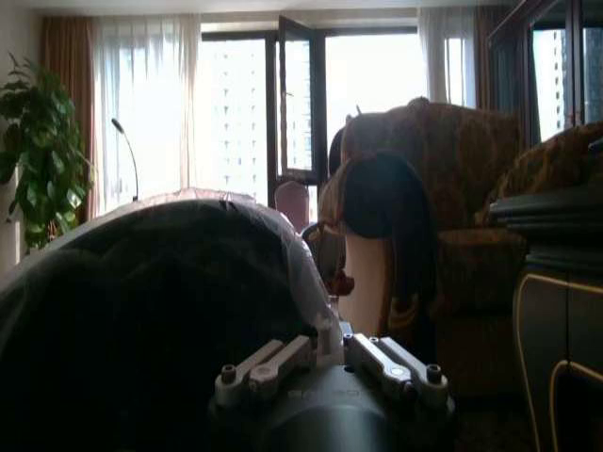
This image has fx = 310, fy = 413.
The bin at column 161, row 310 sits 0.25 m from the camera.
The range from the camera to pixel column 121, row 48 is 3.36 m.
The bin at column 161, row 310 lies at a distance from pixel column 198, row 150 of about 3.32 m.
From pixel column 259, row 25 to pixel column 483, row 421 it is 3.56 m.
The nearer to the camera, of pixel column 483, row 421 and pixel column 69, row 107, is pixel column 483, row 421.
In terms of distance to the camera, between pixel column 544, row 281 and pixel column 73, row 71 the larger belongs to pixel column 73, row 71.
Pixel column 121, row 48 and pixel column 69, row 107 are 0.98 m apart.
